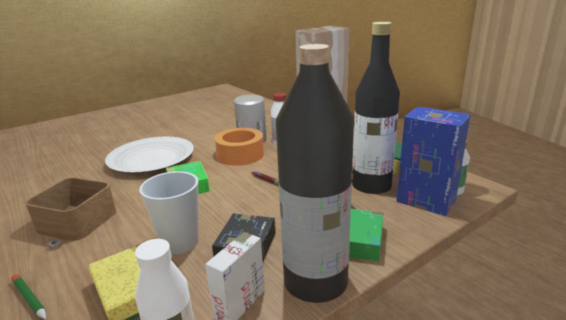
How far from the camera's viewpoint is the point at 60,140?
1.060m

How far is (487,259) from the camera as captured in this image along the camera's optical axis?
1.850m

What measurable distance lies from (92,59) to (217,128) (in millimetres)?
1891

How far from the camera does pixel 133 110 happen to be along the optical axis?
1277 mm

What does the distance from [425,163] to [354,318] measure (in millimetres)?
1111

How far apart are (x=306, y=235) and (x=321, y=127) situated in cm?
13.5

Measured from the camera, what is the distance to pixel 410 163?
2.181ft

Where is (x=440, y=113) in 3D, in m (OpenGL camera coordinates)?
(0.258, 0.076, -0.645)

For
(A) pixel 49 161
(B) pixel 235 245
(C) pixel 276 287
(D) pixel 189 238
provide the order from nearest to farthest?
1. (B) pixel 235 245
2. (C) pixel 276 287
3. (D) pixel 189 238
4. (A) pixel 49 161

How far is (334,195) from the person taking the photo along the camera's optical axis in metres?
0.439

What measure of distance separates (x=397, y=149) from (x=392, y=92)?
198mm

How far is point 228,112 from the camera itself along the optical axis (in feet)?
3.996

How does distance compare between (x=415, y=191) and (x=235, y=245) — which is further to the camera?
(x=415, y=191)

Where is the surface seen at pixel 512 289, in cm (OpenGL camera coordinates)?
(97.6, -54.8, -167.3)

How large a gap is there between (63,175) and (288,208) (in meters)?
0.633

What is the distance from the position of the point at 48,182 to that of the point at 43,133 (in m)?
0.356

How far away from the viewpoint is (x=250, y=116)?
3.080 feet

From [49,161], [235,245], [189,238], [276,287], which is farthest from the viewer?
[49,161]

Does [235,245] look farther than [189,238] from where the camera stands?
No

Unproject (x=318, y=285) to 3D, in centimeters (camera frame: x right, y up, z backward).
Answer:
(4.4, -15.6, -49.0)

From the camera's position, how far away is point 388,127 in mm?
685

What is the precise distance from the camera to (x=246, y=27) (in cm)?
282.3

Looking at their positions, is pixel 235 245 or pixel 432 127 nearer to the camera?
pixel 235 245
